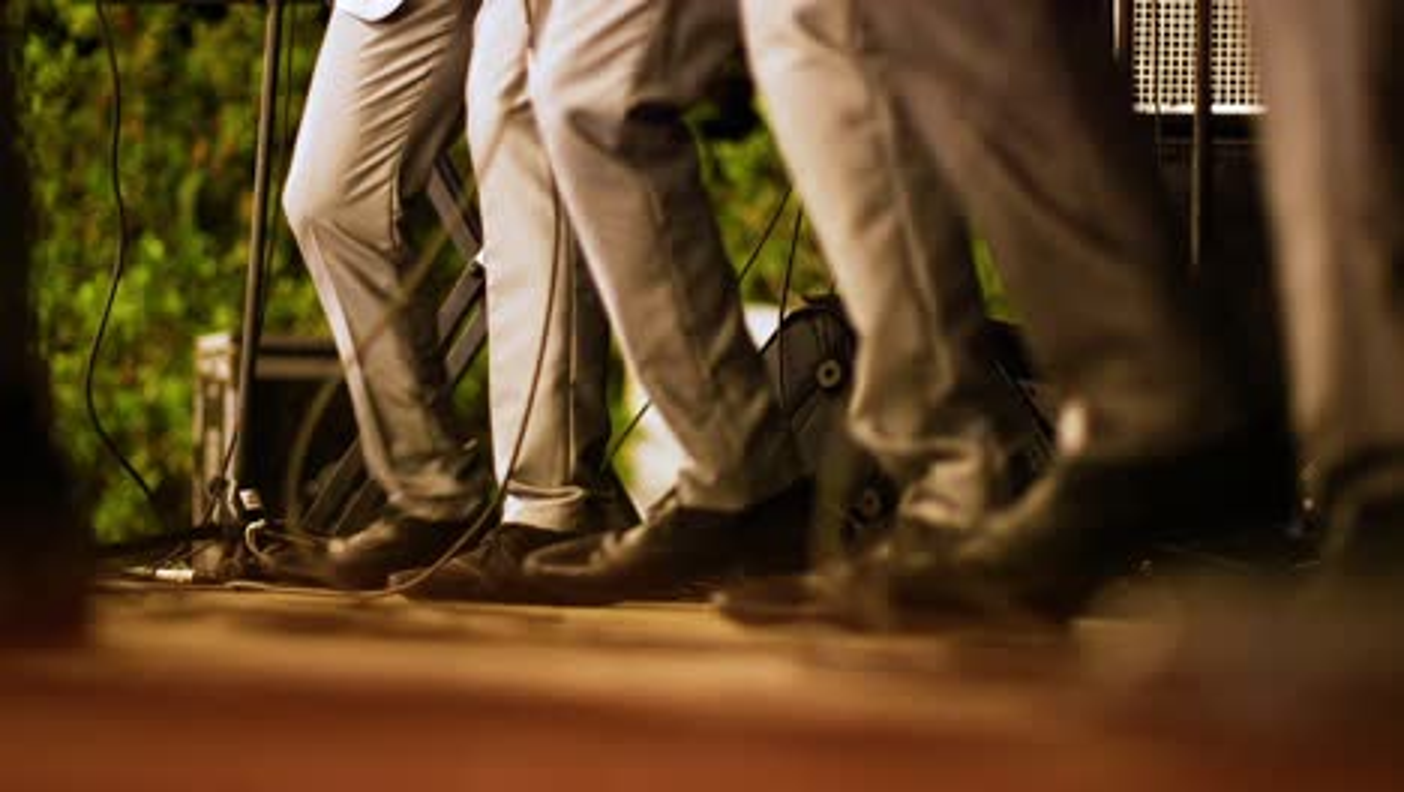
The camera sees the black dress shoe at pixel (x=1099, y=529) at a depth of 8.2 ft.
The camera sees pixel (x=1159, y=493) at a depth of 8.1 ft.
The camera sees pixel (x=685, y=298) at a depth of 9.6 ft.
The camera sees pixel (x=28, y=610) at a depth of 8.5 ft.
